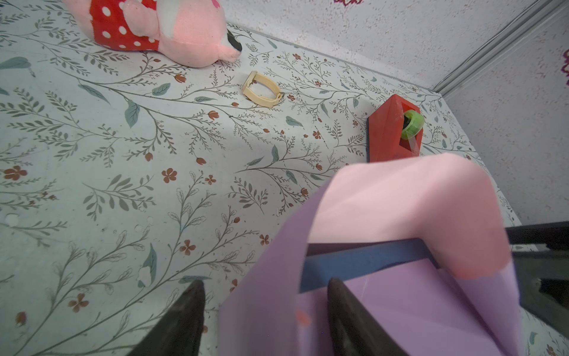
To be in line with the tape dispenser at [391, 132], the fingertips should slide 0.206 meters right.
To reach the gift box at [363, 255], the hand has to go right.
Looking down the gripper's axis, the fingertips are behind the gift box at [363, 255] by 0.022 meters.
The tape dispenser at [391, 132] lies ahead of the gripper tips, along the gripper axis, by 0.255 meters.
